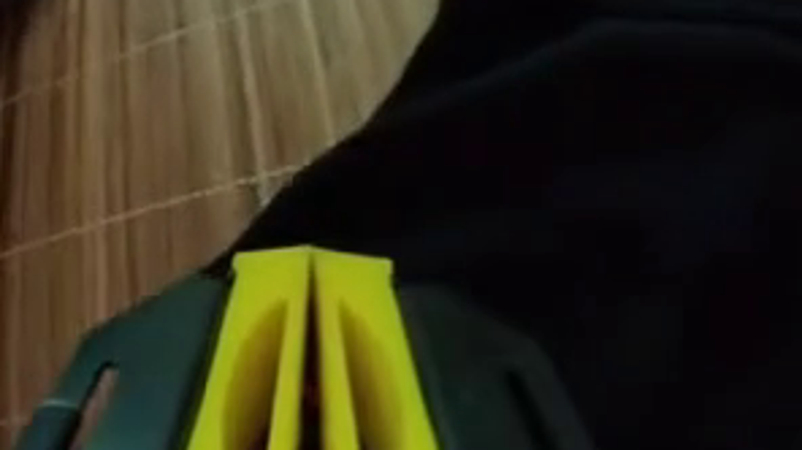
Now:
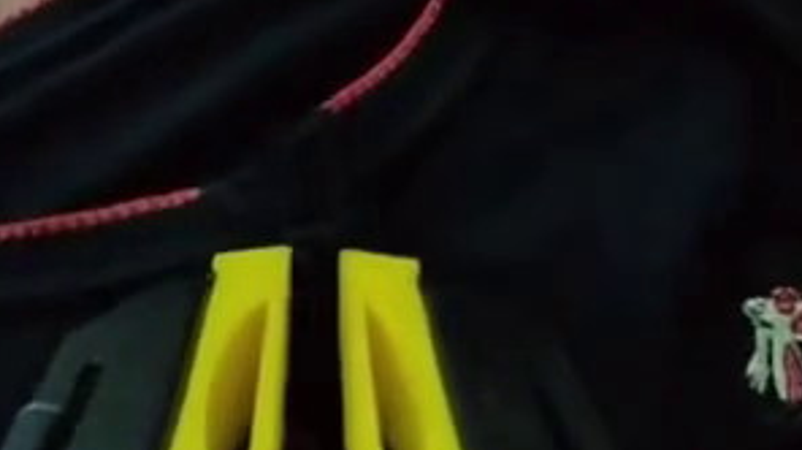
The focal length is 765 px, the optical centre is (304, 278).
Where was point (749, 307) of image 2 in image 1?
out of view
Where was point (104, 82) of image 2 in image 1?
out of view
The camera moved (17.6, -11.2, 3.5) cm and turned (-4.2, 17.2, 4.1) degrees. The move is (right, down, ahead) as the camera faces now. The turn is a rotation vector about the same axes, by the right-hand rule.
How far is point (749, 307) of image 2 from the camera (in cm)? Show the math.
Match in image 1: out of view, so can't triangulate
Depth by eye ≈ 19.7 cm
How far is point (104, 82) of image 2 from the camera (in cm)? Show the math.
Match in image 1: out of view, so can't triangulate
Depth by eye ≈ 22.3 cm
